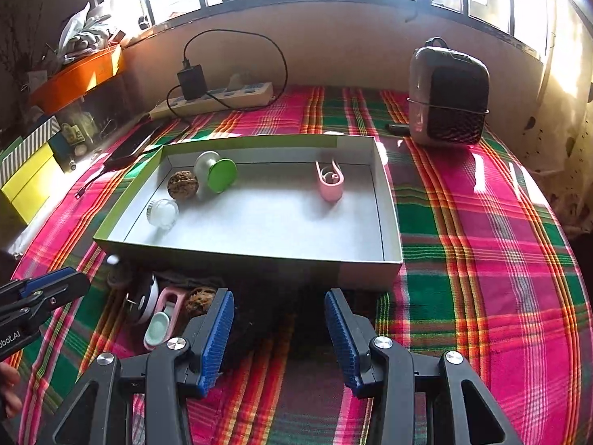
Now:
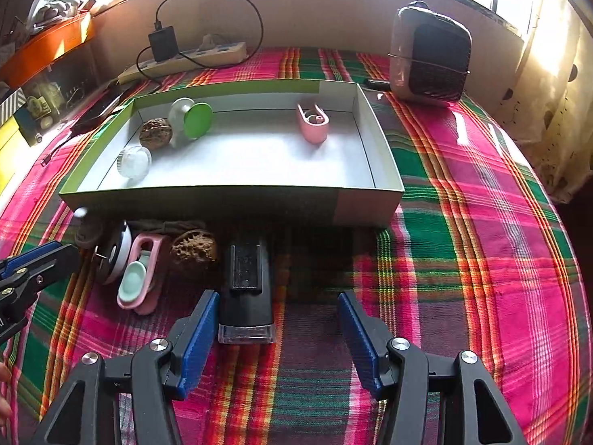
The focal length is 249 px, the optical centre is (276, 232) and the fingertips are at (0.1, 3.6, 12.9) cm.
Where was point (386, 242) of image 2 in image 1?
[386, 306]
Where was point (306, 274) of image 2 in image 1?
[308, 333]
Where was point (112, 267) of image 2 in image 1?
[141, 314]
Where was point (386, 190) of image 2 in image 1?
[385, 263]
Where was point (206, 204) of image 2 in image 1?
[225, 267]
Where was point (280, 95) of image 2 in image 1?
[300, 149]
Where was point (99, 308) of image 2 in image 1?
[128, 344]
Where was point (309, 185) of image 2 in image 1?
[313, 259]
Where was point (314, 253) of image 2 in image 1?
[317, 313]
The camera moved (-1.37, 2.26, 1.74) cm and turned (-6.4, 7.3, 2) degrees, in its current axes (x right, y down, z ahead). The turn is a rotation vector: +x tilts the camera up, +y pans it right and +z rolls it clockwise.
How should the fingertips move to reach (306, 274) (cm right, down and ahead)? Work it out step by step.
Match in image 1: (308, 333)
Lens distortion: too large to triangulate
Depth: about 13.5 cm
Right of the camera = (x - centre x) * depth / focal length = (306 - 276) * 13.5 / 249 = 1.6 cm
Down from the camera = (y - centre y) * depth / focal length = (274 - 232) * 13.5 / 249 = 2.3 cm
From the fingertips = (right, down, depth) - fingertips = (1.6, 2.3, 13.5) - (0.1, 3.6, 12.9) = (1.5, -1.3, 0.6) cm
Is that point where the fingertips would close? maybe
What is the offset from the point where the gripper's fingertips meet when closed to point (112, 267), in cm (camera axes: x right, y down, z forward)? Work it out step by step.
Match in image 1: (141, 314)
Lens distortion: too large to triangulate
Depth: about 11.2 cm
Right of the camera: about -8.9 cm
Down from the camera: about 1.9 cm
From the fingertips = (right, down, depth) - fingertips = (-8.9, 1.9, 11.2) - (0.1, 3.6, 12.9) = (-9.0, -1.7, -1.7) cm
Is that point where the fingertips would close? no
